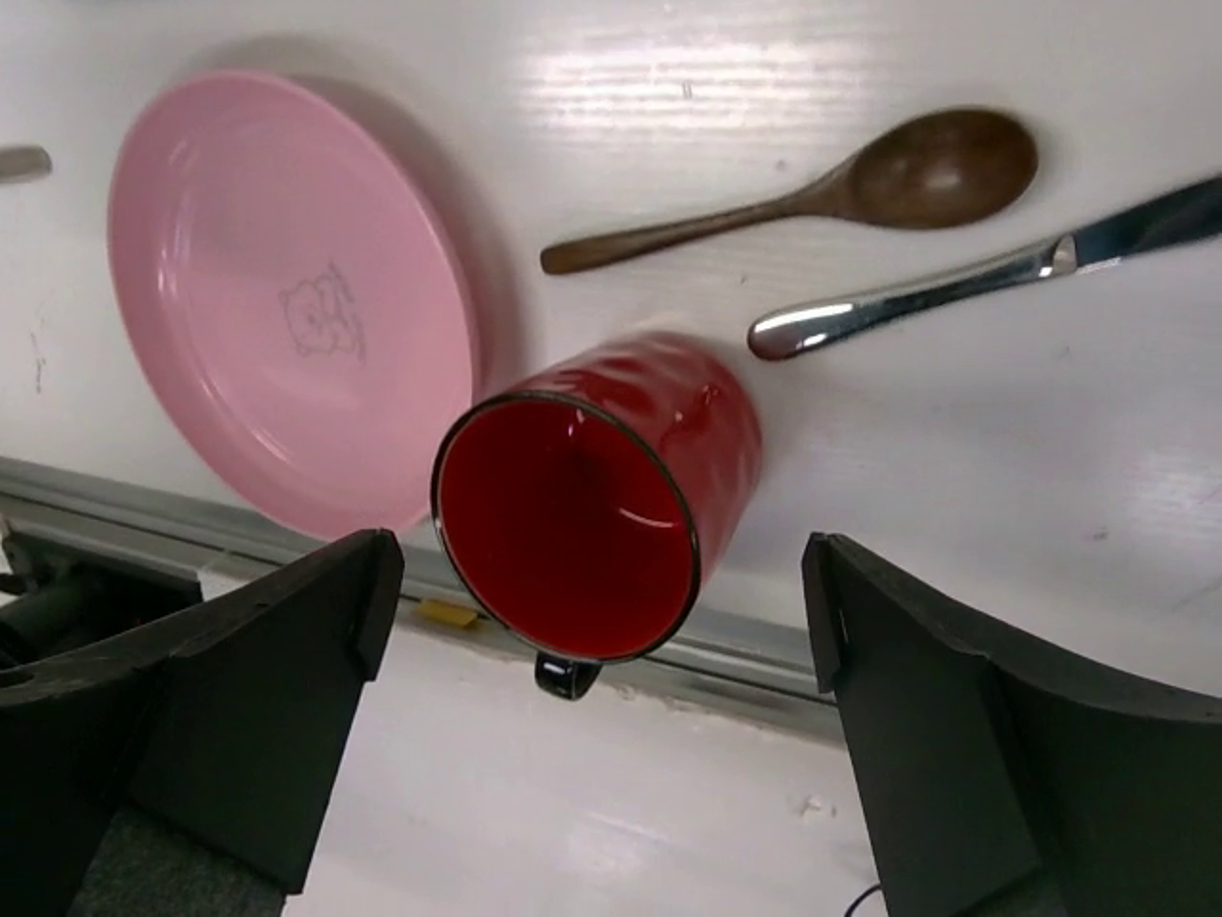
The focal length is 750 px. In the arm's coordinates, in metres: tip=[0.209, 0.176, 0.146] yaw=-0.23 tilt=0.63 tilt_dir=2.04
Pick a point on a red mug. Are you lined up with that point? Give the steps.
Red mug: pixel (592, 501)
Where the gripper would land if it went straight down: (776, 370)
Gap right in the image ≈ -0.064 m
Gap up in the image ≈ -0.057 m
Image right, in the arm's axes = (cos(yaw), sin(yaw)) = (cos(-0.23), sin(-0.23)) = (0.974, -0.228)
Image up, in the arm's axes = (-sin(yaw), cos(yaw)) = (0.228, 0.974)
Move = gap right * image right + gap up * image up = -0.064 * (0.974, -0.228) + (-0.057) * (0.228, 0.974) = (-0.075, -0.041) m
New position = tip + move = (0.209, 0.176) + (-0.075, -0.041) = (0.134, 0.135) m
Distance to move = sqrt((-0.075)^2 + (-0.041)^2) = 0.085 m
Lined up (within 0.02 m)? 0.085 >= 0.02, so no
